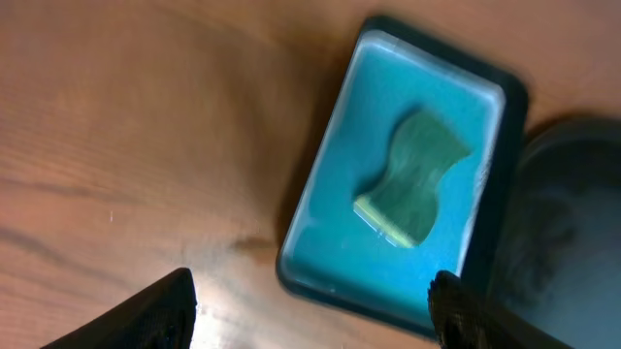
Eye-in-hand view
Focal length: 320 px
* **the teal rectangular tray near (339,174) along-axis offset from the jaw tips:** 202 millimetres
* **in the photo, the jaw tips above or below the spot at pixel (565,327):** above
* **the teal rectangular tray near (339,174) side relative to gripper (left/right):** right
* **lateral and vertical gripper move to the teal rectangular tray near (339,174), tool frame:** 25 millimetres right and 61 millimetres down
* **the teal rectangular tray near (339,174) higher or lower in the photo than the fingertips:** higher
